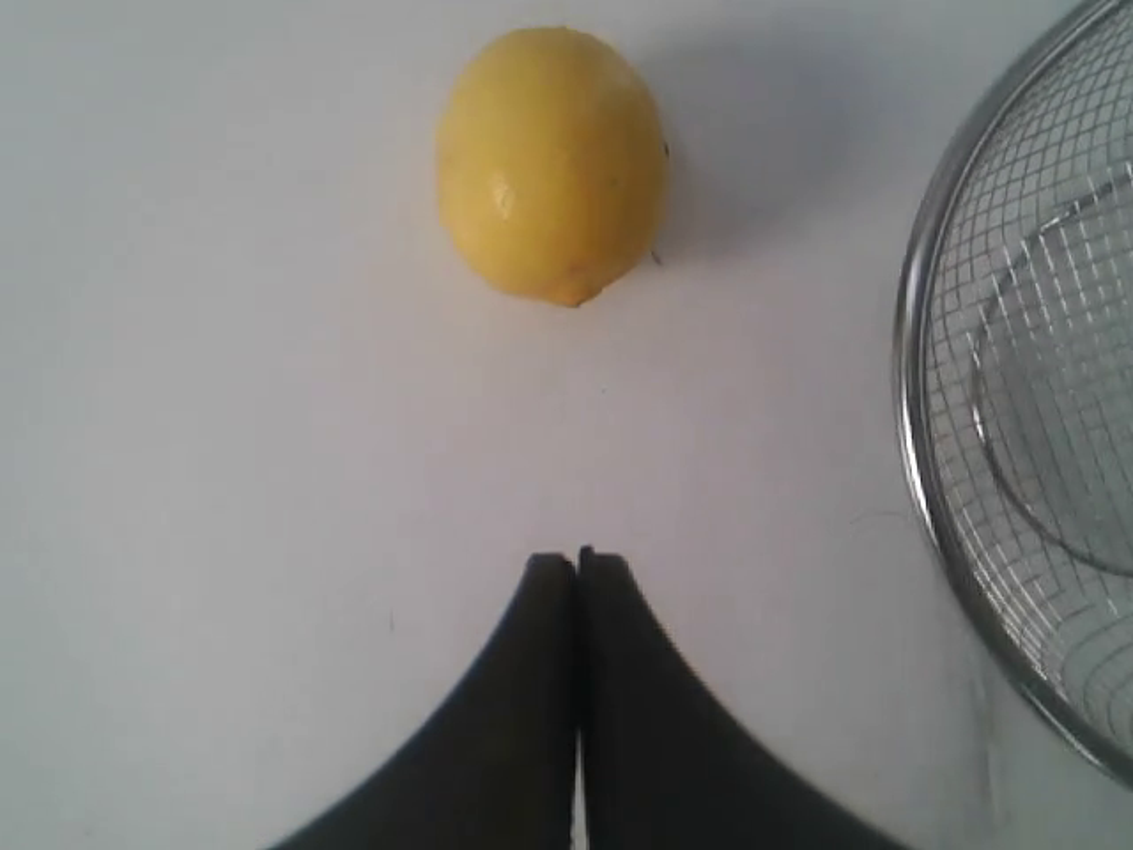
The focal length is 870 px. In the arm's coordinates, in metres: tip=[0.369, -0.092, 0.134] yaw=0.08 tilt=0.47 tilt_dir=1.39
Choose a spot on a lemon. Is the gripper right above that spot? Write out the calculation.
Lemon: at (551, 163)
Where the gripper would land: (512, 540)
Gap right in the picture ≈ 0.004 m
Gap up in the picture ≈ 0.088 m
Picture right, in the arm's axes = (cos(yaw), sin(yaw)) = (cos(0.08), sin(0.08)) = (0.997, 0.080)
Picture up, in the arm's axes = (-sin(yaw), cos(yaw)) = (-0.080, 0.997)
Move = gap right × picture right + gap up × picture up = 0.004 × (0.997, 0.080) + 0.088 × (-0.080, 0.997) = (-0.003, 0.088) m
Target = tip + move = (0.369, -0.092) + (-0.003, 0.088) = (0.366, -0.004) m
Distance to move = √((-0.003)² + 0.088²) = 0.088 m
Lined up (within 0.02 m)? 0.088 ≥ 0.02, so no
